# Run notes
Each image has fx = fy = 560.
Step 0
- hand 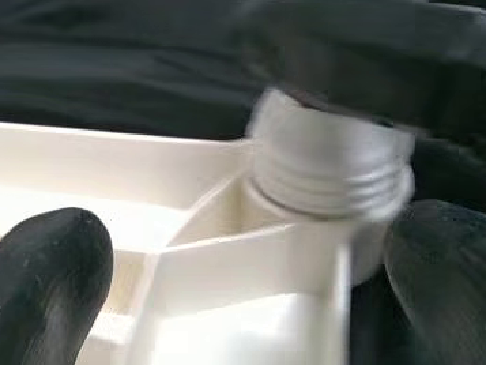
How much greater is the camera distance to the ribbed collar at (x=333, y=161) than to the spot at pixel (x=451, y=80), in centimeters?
5.5 cm
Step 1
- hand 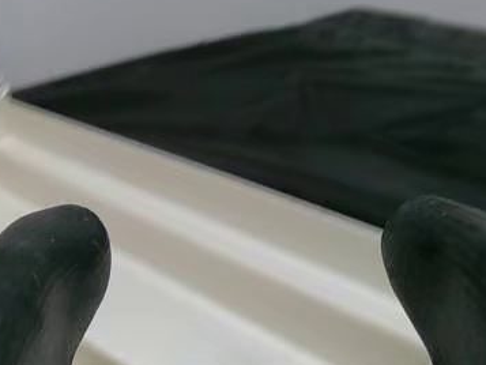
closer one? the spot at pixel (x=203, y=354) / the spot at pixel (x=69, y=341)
the spot at pixel (x=69, y=341)
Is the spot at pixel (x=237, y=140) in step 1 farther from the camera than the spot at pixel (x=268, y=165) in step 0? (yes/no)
yes
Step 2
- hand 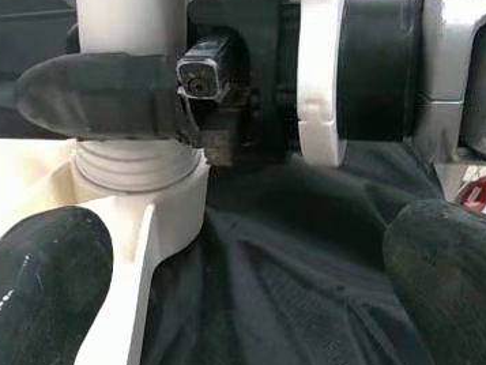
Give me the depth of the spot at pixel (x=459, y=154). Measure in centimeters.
16.5 cm
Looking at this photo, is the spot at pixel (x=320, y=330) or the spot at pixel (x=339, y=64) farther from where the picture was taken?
the spot at pixel (x=320, y=330)
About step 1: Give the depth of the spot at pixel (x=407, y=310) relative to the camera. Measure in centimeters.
9.7 cm
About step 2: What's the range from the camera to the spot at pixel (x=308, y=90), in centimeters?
15.0 cm
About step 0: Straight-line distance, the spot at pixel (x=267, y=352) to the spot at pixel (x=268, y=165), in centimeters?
5.6 cm
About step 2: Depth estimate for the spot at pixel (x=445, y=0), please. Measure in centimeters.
14.7 cm
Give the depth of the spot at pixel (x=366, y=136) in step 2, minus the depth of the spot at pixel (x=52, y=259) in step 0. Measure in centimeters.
9.5 cm
